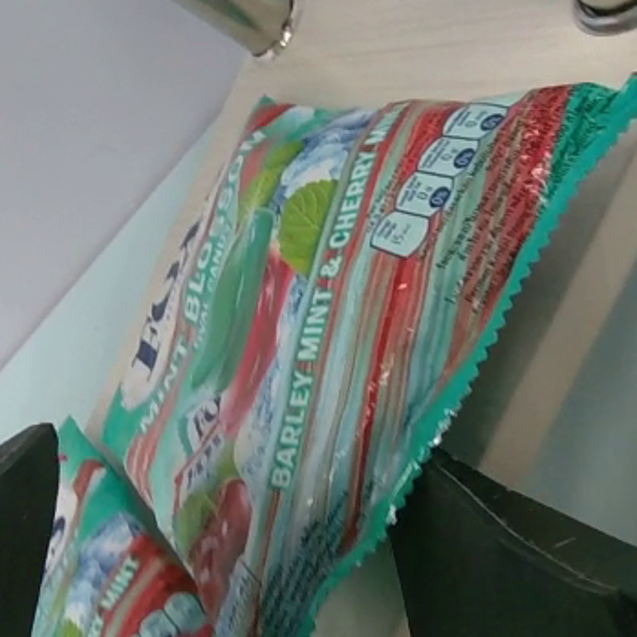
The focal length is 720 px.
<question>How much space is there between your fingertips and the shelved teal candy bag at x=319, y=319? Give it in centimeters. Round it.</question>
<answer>3 centimeters.</answer>
